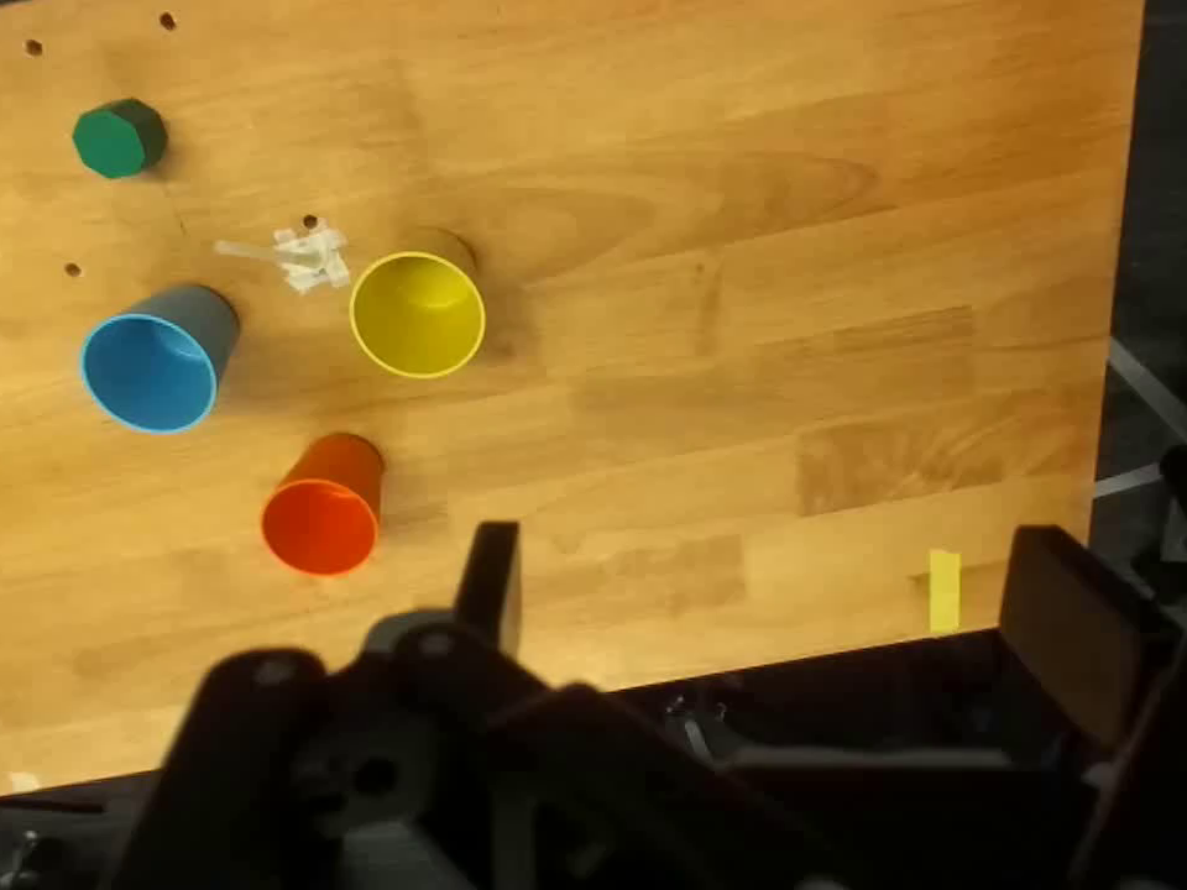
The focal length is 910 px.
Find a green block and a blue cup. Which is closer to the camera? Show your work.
Green block: at (115, 142), depth ≈ 51.4 cm
Blue cup: at (150, 373), depth ≈ 59.0 cm
Depths: 51.4 < 59.0
Closer: green block
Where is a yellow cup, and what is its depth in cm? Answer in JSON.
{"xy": [418, 315], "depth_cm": 59.3}
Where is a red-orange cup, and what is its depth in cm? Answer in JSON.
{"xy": [320, 525], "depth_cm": 63.1}
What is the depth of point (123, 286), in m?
0.595
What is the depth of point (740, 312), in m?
0.619
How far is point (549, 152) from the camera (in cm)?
56.1
